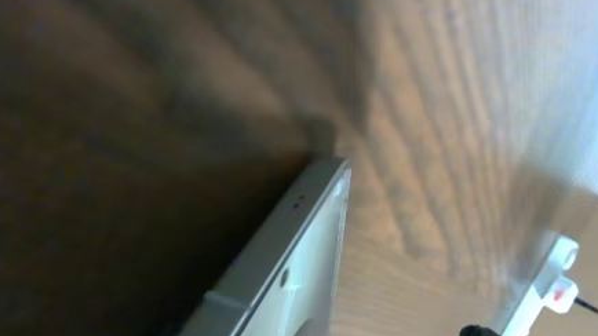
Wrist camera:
Could you estimate how much farther the spot at pixel 539,236 is from the camera than the spot at pixel 61,278? 42.4 cm
From the camera's point of view, which is nearer: the spot at pixel 101,292 or the spot at pixel 595,331? The spot at pixel 101,292
how far away is the spot at pixel 412,141 from the camera in this shot 14.6 cm
Give me the depth of the spot at pixel 155,33. 6.8 cm
How far is the spot at pixel 279,216 from me, looking through this camera? 9.6 cm
